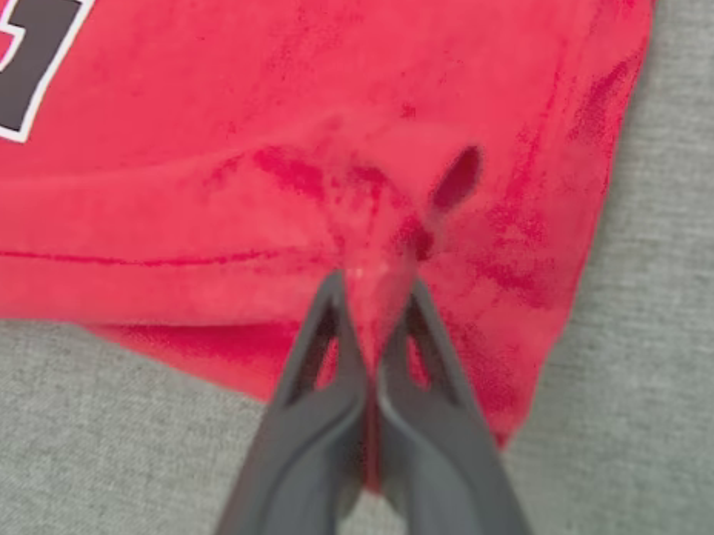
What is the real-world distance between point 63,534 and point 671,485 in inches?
5.19

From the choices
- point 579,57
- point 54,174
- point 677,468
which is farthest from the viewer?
point 54,174

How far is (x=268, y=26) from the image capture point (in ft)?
0.61

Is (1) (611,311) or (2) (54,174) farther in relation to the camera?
(2) (54,174)

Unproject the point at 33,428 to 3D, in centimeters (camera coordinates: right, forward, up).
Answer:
(-7.8, 18.0, -3.8)

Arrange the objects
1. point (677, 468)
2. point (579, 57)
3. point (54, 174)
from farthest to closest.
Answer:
point (54, 174) → point (579, 57) → point (677, 468)

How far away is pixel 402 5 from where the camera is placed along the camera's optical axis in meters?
0.17

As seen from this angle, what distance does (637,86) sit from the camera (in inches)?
6.08

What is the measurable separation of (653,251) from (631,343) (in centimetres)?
1.9

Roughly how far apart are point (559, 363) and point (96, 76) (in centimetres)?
13.7

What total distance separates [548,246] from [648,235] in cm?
2.0

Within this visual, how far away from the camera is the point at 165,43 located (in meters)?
0.19

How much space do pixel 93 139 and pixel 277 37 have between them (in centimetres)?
5.4

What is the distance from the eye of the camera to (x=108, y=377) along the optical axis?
0.18 metres

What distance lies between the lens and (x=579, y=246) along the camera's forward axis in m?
0.15

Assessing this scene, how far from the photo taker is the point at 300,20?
0.597 ft

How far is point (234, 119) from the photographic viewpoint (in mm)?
178

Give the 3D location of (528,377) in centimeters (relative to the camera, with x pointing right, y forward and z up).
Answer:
(3.3, 14.5, -2.1)

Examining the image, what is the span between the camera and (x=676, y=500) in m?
0.13

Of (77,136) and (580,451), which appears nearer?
(580,451)

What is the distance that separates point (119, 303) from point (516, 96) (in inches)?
3.75

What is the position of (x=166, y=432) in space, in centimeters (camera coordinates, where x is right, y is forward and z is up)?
(-4.2, 16.8, -3.7)

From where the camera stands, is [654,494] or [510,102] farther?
[510,102]
